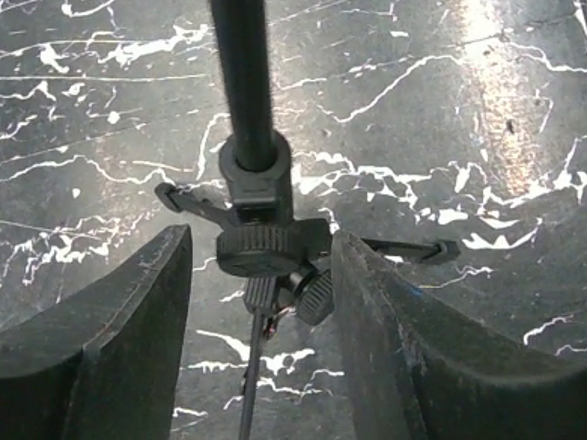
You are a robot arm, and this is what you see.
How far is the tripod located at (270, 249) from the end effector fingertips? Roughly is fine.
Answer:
3 cm
